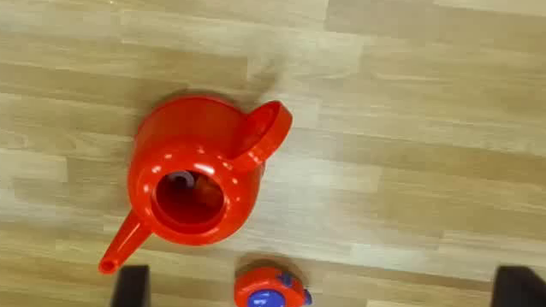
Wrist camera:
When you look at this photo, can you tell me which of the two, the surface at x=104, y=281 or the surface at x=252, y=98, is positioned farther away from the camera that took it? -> the surface at x=104, y=281
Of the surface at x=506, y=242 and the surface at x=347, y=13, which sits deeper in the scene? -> the surface at x=506, y=242
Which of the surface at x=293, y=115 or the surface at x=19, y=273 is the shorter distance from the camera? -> the surface at x=293, y=115
